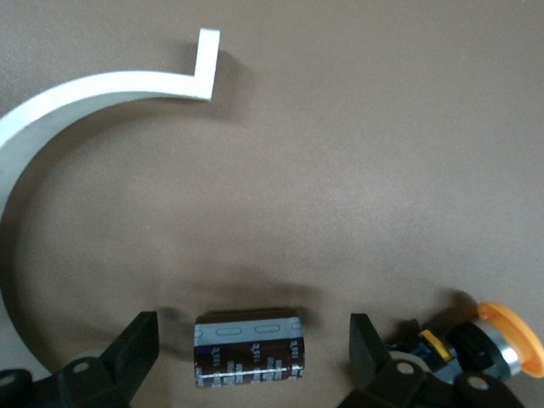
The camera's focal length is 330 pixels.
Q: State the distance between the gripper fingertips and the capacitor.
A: 3.2 centimetres
